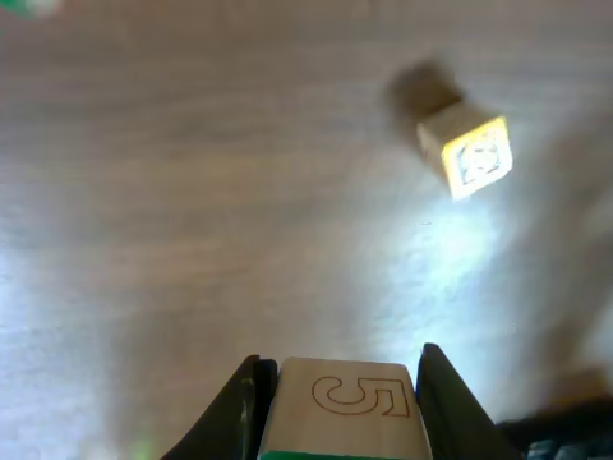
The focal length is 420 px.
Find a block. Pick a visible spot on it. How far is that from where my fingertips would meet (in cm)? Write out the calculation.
Where the fingertips would meet: at (328, 377), depth ≈ 9.5 cm
Block: at (345, 413), depth ≈ 7.6 cm
Ahead = object depth - fingertip depth = 7.6 - 9.5 = -1.9 cm
Right of the fingertips ≈ 0.3 cm
Down from the fingertips ≈ 0.0 cm
Straight-line distance = √(ahead² + right² + down²) = √((-1.9)² + 0.3² + 0.0²) = 1.9 cm
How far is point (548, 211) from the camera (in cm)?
26.7
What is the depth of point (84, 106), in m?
0.173
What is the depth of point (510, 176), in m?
0.245
